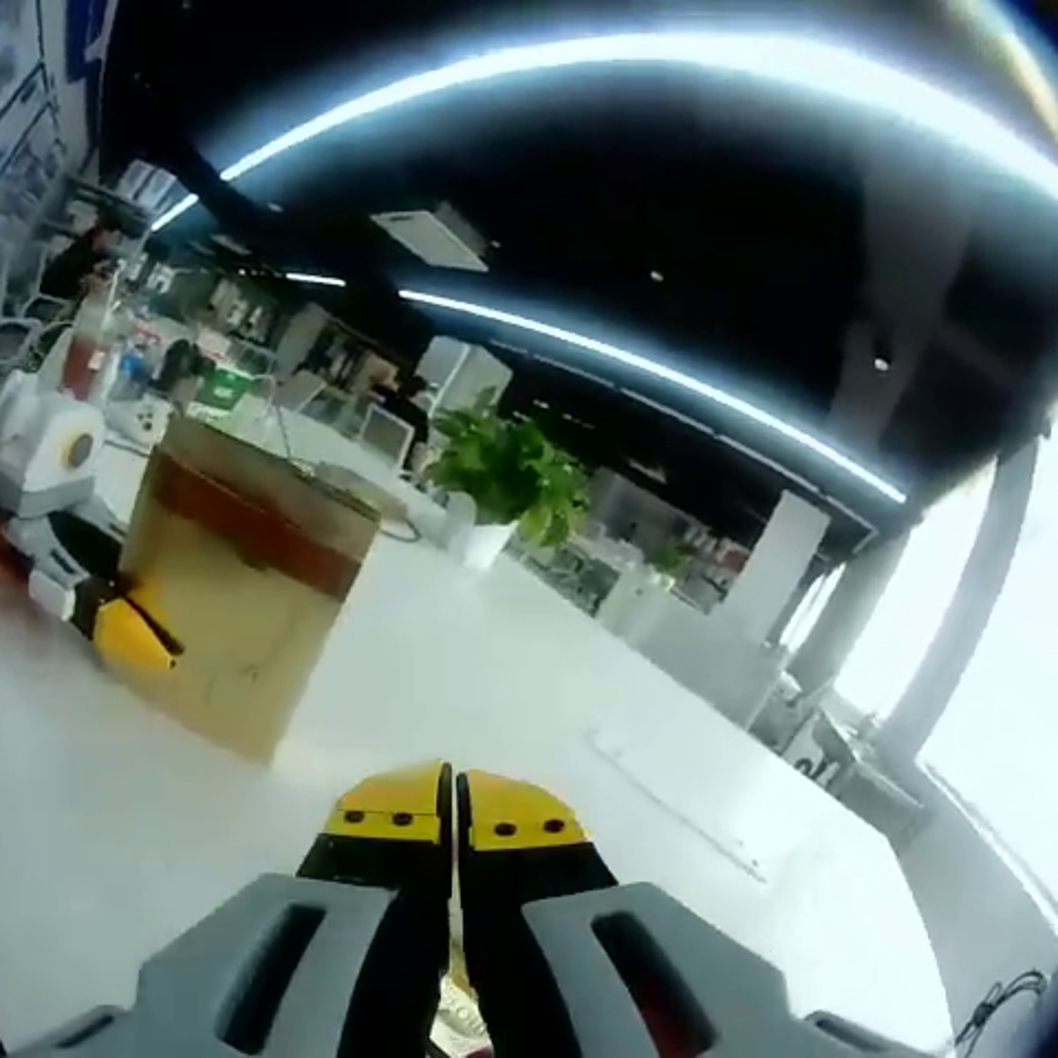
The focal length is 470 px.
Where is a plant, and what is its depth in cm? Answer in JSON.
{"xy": [499, 461], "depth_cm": 86.7}
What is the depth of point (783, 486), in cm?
501.6
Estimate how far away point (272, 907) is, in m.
0.050
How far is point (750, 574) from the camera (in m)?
4.776
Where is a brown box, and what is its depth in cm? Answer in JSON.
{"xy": [243, 552], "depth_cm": 20.6}
